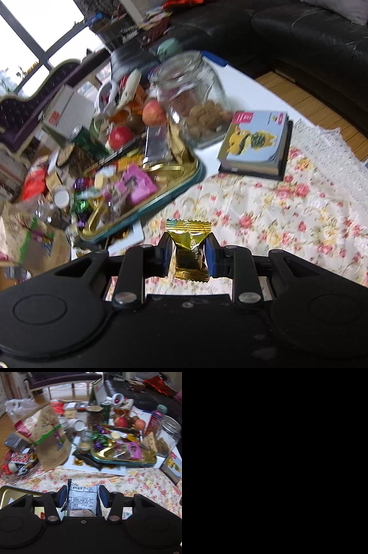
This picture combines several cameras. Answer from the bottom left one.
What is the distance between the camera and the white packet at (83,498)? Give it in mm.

Depth: 122 mm.

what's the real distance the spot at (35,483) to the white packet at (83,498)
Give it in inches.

Looks like 12.1 in.

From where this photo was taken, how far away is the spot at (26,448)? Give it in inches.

I'd estimate 16.0 in.

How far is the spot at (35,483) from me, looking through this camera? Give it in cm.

It's 35.2 cm away.

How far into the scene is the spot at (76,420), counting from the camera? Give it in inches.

The depth is 17.0 in.

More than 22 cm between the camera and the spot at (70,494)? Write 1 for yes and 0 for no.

0

